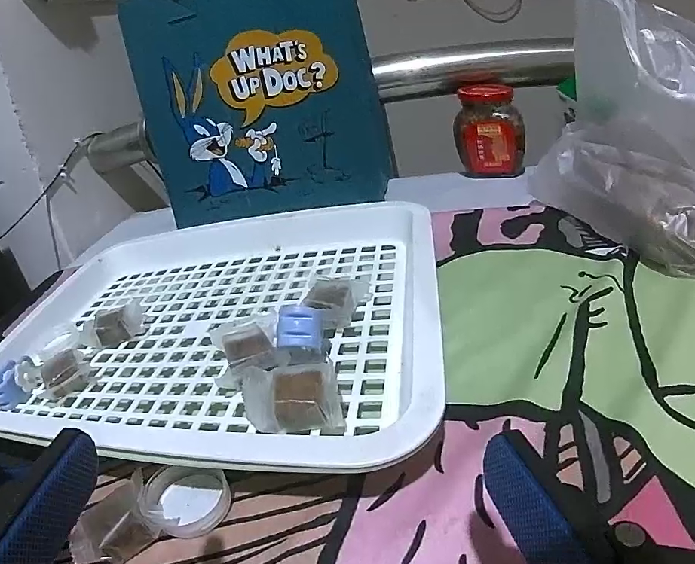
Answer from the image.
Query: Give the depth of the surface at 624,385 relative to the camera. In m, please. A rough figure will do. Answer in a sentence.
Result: The camera sees the surface at 624,385 at a depth of 0.20 m.
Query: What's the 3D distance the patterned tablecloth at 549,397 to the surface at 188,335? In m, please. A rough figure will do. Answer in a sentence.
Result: Going straight from the patterned tablecloth at 549,397 to the surface at 188,335 covers 0.23 m.
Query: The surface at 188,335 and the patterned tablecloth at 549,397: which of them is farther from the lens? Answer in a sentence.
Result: Seen from the camera, of the surface at 188,335 and the patterned tablecloth at 549,397 the further one is the surface at 188,335.
